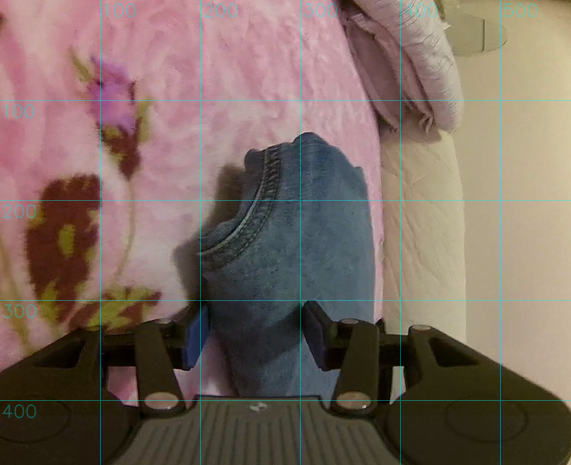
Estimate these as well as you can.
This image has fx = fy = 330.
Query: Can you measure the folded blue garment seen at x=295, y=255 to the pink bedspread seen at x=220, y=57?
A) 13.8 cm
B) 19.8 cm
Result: A
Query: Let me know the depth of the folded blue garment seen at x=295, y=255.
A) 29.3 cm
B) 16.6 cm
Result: B
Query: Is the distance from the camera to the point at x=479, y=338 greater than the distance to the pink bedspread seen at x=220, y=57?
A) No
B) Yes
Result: B
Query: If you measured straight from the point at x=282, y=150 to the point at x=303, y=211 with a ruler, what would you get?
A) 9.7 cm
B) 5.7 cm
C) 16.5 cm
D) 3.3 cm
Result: D
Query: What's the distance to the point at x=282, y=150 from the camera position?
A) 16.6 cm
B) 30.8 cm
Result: A
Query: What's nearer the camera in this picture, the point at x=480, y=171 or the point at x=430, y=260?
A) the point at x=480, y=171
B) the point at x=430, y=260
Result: B
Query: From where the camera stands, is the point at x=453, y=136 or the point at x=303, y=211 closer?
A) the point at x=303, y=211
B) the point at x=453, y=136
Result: A
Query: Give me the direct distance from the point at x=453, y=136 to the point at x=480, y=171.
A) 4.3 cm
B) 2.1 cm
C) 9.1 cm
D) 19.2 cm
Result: D
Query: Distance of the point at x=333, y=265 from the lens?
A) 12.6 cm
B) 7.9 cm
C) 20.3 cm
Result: C
